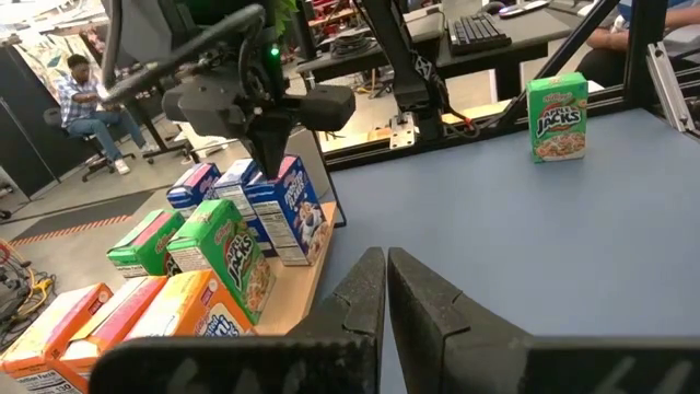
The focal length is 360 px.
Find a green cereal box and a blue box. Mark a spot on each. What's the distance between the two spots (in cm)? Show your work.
Green cereal box: at (558, 93), depth ≈ 49.6 cm
Blue box: at (282, 198), depth ≈ 40.4 cm
Offset across the image ≈ 39.8 cm
Depth offset = 49.6 - 40.4 = 9.2 cm
Distance = sqrt(offset across the image^2 + depth offset^2) = sqrt(39.8^2 + 9.2^2) = 40.8 cm
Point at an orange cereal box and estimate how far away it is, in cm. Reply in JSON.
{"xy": [33, 366], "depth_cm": 25.1}
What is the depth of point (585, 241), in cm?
40.4
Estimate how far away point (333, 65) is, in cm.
106.1
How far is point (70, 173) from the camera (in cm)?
428.2
